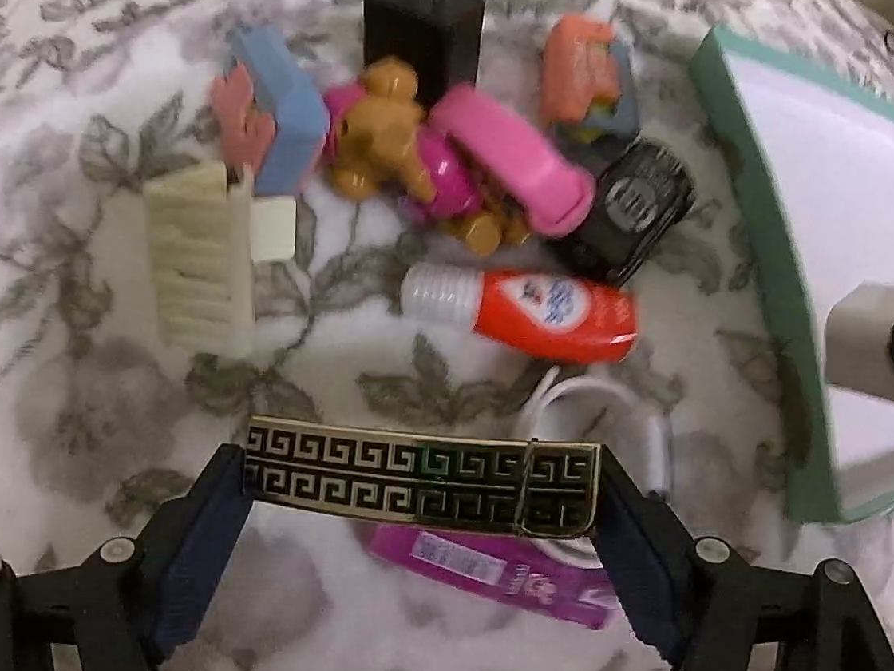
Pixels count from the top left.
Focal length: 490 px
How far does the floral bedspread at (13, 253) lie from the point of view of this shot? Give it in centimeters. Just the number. 16.1
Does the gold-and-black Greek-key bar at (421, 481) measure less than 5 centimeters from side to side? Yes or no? Yes
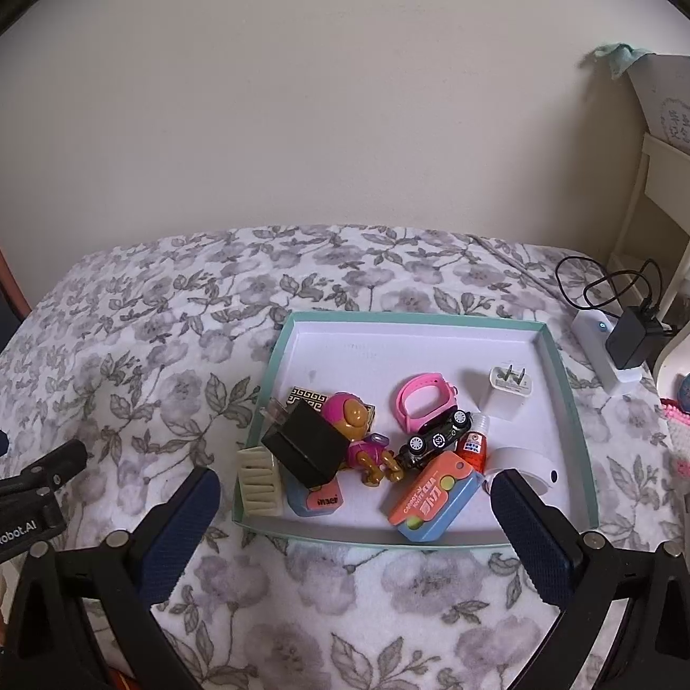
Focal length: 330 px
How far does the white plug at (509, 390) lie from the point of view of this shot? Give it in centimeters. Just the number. 25.3
